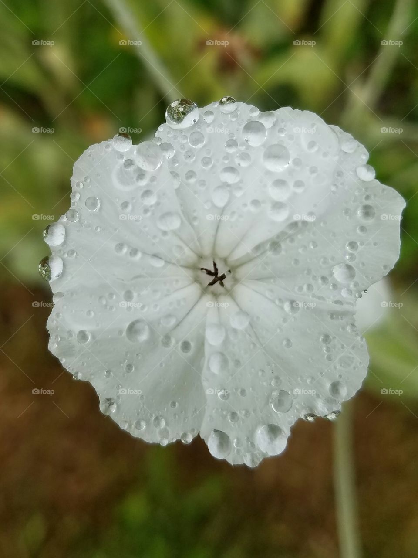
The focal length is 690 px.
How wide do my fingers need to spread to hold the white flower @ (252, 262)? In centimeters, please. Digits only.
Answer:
3.0
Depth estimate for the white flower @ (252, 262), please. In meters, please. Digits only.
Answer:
0.061
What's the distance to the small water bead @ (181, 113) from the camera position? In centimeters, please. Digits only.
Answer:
5.6
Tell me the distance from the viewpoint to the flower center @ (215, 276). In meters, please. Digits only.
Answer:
0.062
